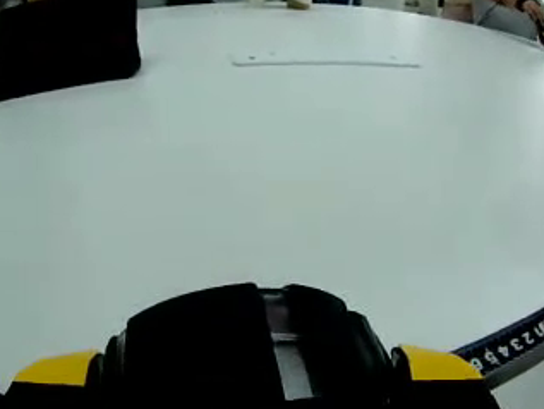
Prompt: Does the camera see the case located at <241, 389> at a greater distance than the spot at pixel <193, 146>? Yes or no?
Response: no

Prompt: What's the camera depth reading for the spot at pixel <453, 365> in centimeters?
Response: 8.3 cm

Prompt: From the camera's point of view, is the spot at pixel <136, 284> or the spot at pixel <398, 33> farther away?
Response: the spot at pixel <398, 33>

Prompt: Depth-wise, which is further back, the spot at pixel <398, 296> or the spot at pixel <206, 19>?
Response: the spot at pixel <206, 19>

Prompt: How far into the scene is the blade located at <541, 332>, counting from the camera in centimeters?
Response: 16.0 cm

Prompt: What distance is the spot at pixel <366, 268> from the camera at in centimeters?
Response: 20.3 cm

